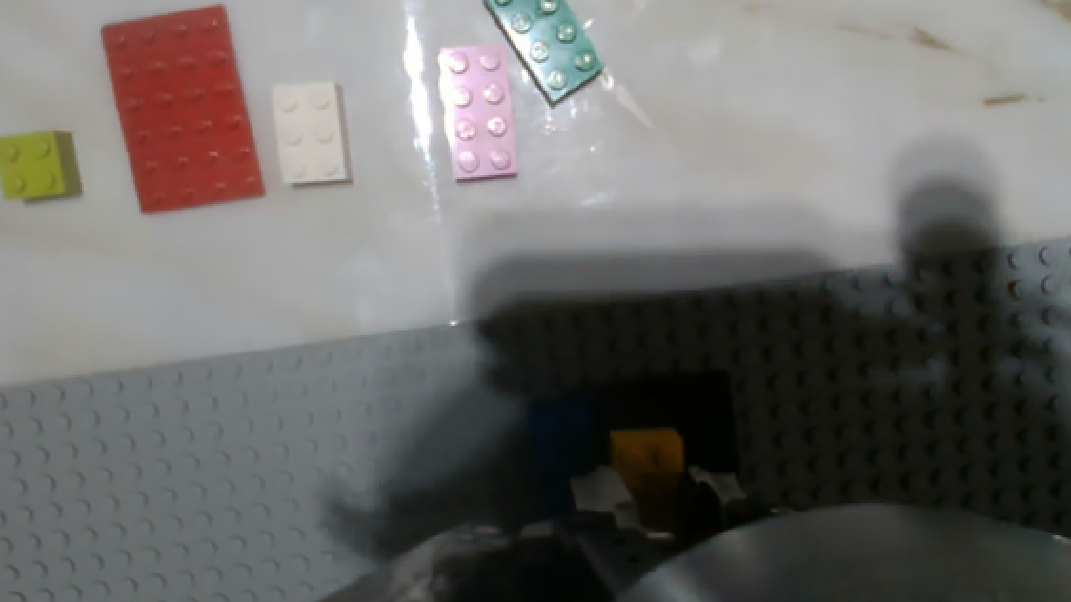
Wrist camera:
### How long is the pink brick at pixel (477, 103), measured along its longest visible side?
Best guess, 3.3 cm.

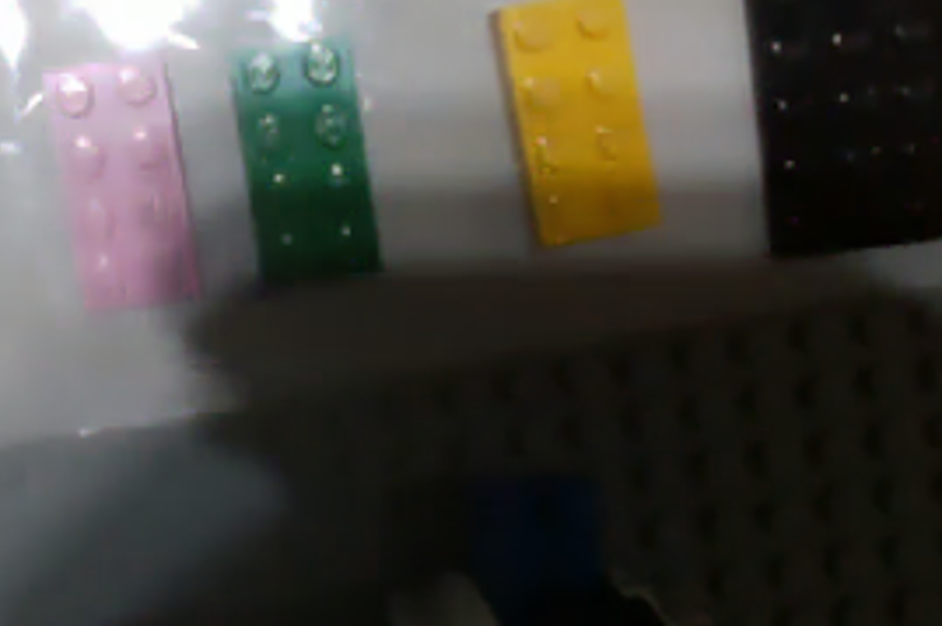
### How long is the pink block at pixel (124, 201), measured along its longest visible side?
Best guess, 3.1 cm.

